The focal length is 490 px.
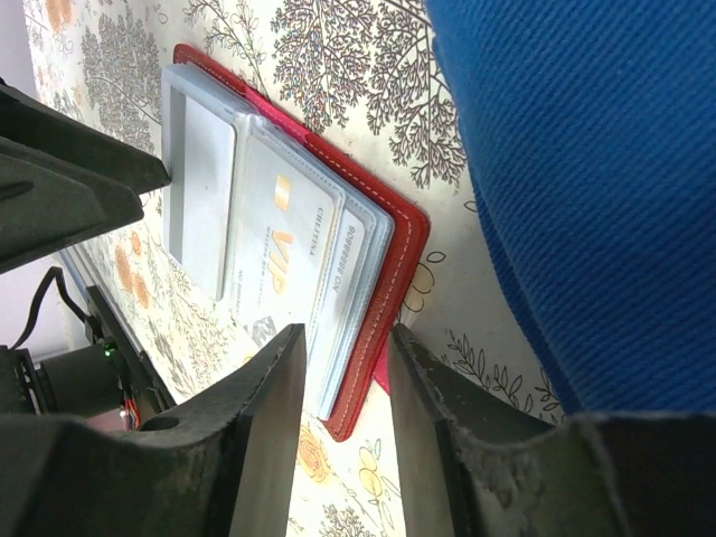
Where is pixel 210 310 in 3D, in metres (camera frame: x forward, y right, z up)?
(0.269, -0.082, -0.024)

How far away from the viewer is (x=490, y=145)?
8.4 centimetres

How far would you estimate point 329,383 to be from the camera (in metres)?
0.176

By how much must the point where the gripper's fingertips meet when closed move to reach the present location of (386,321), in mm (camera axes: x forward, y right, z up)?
(2, 13, 3)

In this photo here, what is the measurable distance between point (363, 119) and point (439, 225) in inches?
1.61

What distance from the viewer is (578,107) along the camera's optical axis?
69 millimetres

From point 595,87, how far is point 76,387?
445 mm

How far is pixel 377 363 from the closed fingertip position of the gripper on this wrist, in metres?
0.021

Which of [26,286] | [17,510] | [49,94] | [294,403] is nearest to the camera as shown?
[17,510]

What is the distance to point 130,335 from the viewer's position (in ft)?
1.391

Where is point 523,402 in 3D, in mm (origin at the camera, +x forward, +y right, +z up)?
(124, 42, -34)

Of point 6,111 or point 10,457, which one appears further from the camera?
point 6,111

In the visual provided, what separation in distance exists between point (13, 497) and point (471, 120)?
8.1 centimetres

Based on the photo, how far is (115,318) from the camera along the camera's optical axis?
449 millimetres

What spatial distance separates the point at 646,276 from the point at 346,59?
109 mm

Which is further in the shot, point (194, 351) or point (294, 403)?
point (194, 351)

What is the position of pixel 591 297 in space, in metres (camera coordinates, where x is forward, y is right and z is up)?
(0.076, 0.036, -0.004)

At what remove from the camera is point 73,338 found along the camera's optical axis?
0.669 m

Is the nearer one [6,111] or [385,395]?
[385,395]

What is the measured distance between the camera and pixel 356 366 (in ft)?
0.546

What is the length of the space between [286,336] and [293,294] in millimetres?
48

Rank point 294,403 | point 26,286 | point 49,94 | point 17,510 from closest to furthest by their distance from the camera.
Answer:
point 17,510 < point 294,403 < point 49,94 < point 26,286

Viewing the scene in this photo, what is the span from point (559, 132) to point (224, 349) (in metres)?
0.229

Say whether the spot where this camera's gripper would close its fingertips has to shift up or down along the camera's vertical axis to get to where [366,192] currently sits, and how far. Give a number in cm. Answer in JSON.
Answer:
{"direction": "up", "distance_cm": 4.3}

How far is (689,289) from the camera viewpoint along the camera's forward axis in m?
0.064

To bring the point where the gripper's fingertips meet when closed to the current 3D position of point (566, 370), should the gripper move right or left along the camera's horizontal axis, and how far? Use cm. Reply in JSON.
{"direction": "right", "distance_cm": 4.1}

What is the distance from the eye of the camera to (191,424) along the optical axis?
0.072m
